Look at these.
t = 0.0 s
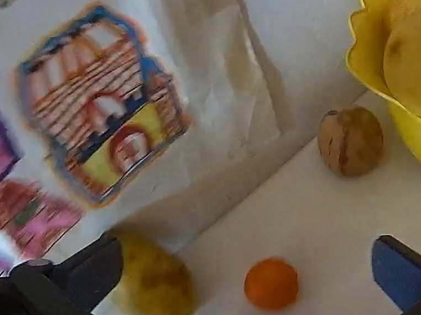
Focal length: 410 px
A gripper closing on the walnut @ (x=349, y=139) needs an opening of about 47 mm.
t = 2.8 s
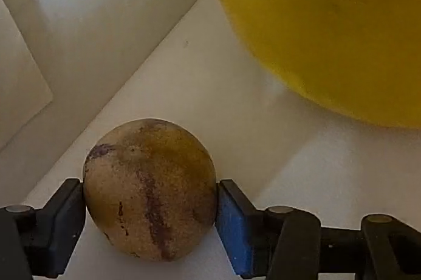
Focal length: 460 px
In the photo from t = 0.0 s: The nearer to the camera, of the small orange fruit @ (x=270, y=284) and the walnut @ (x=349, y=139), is the small orange fruit.
